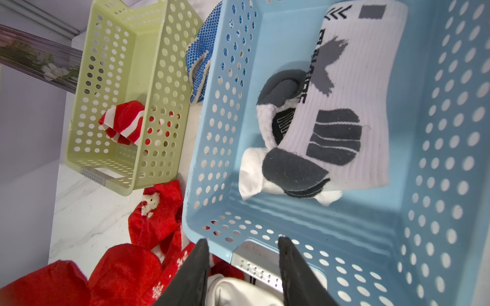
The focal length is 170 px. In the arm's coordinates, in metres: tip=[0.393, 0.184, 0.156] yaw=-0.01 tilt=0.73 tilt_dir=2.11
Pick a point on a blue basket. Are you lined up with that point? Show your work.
Blue basket: pixel (393, 243)
Spot straight below the gripper: (289, 207)
Gap right in the image ~ 0.102 m
Gap up in the image ~ -0.026 m
Image right, in the arm's axes = (cos(yaw), sin(yaw)) = (cos(-0.01), sin(-0.01)) = (1.000, -0.010)
Image up, in the arm's axes = (-sin(yaw), cos(yaw)) = (0.010, 1.000)
Move = gap right * image right + gap up * image up = 0.102 * (1.000, -0.010) + (-0.026) * (0.010, 1.000) = (0.102, -0.027) m
Target = tip + move = (0.393, 0.184) + (0.102, -0.027) = (0.495, 0.157) m
Distance to move = sqrt(0.102**2 + (-0.027)**2) = 0.106 m
Lined up (within 0.02 m)? 0.106 >= 0.02, so no
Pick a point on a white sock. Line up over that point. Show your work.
White sock: pixel (334, 143)
Spot straight below the gripper: (289, 207)
Gap right in the image ~ 0.052 m
Gap up in the image ~ 0.063 m
Image right, in the arm's axes = (cos(yaw), sin(yaw)) = (cos(-0.01), sin(-0.01)) = (1.000, -0.010)
Image up, in the arm's axes = (-sin(yaw), cos(yaw)) = (0.010, 1.000)
Move = gap right * image right + gap up * image up = 0.052 * (1.000, -0.010) + 0.063 * (0.010, 1.000) = (0.053, 0.062) m
Target = tip + move = (0.393, 0.184) + (0.053, 0.062) = (0.446, 0.246) m
Distance to move = sqrt(0.053**2 + 0.062**2) = 0.082 m
Lined up to begin with (within 0.02 m)? 0.082 >= 0.02, so no
